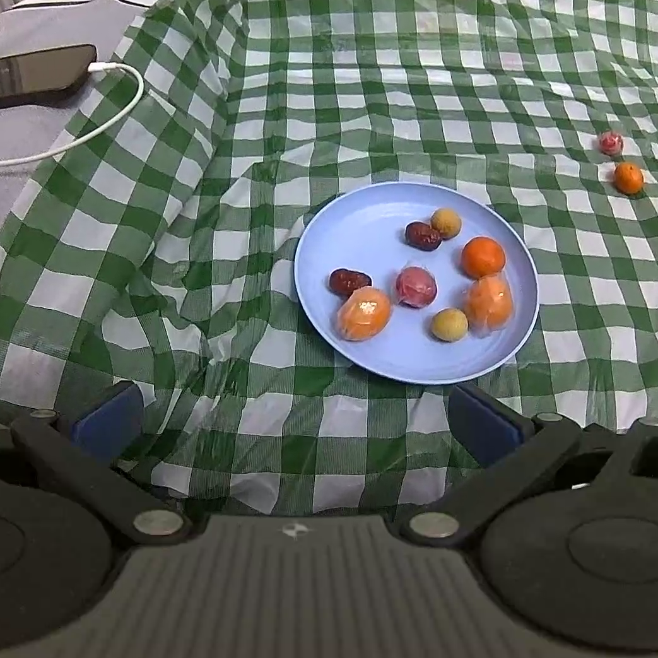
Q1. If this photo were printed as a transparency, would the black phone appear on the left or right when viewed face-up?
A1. Left

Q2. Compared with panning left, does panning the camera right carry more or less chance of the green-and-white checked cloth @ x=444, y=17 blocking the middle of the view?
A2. More

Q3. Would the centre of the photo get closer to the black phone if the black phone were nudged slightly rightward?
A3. Yes

